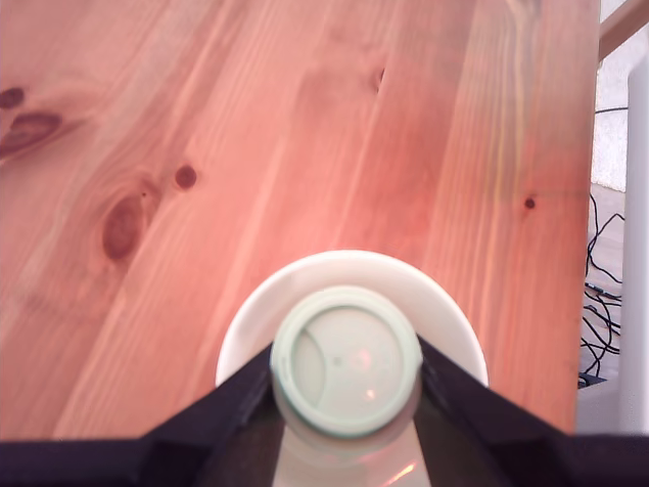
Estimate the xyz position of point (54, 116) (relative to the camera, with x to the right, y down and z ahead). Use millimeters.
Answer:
(-147, -70, 254)

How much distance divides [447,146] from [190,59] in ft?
0.524

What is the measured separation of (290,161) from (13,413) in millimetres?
175

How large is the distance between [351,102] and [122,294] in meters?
0.164

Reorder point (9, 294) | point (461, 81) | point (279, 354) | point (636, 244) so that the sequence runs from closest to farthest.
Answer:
point (279, 354), point (9, 294), point (636, 244), point (461, 81)

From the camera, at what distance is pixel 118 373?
8.22 inches

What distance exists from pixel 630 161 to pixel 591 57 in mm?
75

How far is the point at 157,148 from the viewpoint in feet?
0.828

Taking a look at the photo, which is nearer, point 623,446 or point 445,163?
point 623,446

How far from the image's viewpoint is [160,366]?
21.1 centimetres

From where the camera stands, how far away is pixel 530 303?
9.31 inches

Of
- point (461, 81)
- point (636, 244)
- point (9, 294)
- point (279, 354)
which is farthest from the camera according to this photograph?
point (461, 81)

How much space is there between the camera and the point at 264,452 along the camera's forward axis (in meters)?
0.098

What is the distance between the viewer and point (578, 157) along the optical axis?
0.894 feet

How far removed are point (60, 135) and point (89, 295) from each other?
0.093 m

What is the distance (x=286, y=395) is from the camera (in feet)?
0.321

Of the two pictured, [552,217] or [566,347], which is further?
[552,217]

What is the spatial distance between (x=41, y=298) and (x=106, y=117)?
4.08 inches

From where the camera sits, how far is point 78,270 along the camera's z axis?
224 mm

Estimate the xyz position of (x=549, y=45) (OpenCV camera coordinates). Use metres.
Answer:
(0.147, -0.129, 0.303)

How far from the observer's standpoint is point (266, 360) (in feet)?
0.360

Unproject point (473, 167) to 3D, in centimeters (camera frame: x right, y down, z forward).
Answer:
(8.5, -4.4, 26.4)

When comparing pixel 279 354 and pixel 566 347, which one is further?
pixel 566 347
